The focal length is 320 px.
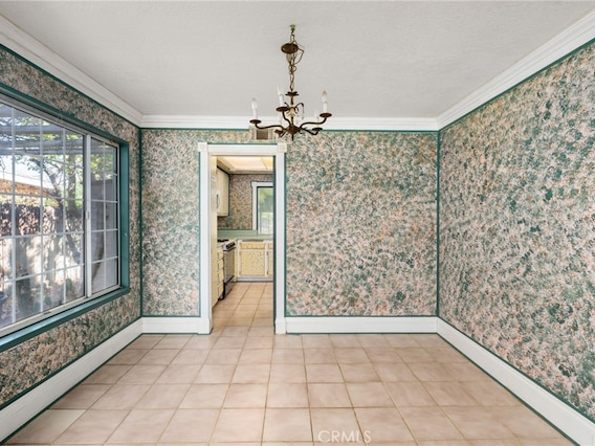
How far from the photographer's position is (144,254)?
3885 millimetres

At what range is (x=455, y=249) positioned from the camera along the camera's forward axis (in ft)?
11.5

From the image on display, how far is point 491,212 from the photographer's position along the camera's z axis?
288cm

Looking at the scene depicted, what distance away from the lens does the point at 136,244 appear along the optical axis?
3.78 meters

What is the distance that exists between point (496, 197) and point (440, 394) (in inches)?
68.5

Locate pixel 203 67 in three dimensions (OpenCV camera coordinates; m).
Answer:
(-0.76, -1.25, 2.56)

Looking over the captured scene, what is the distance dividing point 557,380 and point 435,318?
1725mm

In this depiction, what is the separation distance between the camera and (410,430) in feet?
7.09

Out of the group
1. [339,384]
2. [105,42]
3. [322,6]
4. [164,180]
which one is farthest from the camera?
[164,180]

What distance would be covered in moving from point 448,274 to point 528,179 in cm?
151

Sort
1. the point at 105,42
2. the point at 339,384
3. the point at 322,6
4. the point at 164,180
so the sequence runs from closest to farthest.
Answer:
the point at 322,6 < the point at 105,42 < the point at 339,384 < the point at 164,180

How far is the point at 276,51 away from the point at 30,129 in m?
1.90

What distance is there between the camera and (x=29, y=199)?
7.69 ft

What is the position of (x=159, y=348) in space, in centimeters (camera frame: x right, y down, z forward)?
(-152, 138, 350)

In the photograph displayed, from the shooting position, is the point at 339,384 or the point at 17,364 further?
the point at 339,384

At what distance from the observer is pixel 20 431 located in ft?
6.97

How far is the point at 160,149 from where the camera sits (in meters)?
3.86

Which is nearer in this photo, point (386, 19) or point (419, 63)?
point (386, 19)

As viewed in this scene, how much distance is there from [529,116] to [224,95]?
2.62m

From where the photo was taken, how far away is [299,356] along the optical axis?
3.30 meters

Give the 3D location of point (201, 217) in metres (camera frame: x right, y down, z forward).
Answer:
(-1.17, -0.07, 3.88)

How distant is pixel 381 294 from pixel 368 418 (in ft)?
5.91

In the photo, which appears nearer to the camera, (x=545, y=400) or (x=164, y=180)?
(x=545, y=400)
